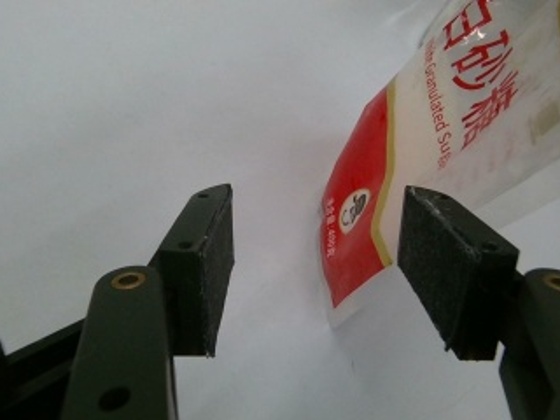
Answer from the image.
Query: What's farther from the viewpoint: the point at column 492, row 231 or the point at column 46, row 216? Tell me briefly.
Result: I'd go with the point at column 46, row 216.
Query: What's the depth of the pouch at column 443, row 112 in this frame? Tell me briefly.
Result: Its depth is about 5.6 inches.
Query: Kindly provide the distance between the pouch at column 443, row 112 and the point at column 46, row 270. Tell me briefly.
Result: They're about 6.7 inches apart.
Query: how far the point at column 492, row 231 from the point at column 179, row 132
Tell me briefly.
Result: ~6.8 inches
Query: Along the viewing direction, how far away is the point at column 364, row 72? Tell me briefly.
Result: 11.4 inches, roughly.
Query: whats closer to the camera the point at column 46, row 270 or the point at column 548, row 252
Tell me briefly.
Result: The point at column 46, row 270 is closest.
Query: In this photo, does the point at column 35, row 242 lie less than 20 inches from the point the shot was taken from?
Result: yes
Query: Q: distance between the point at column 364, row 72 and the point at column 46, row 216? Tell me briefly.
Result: Close to 9.2 inches.
